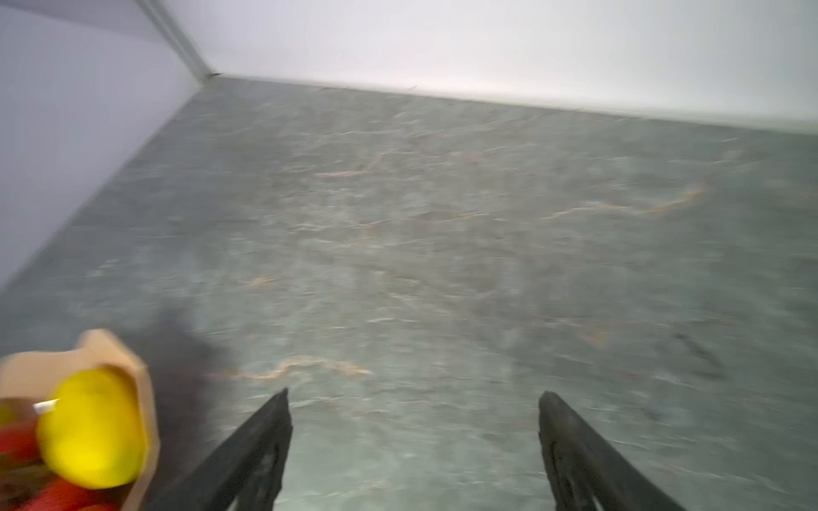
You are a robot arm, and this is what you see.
**Question:** To grab the yellow fruit at x=92, y=439, do I steer left or right?
**Answer:** left

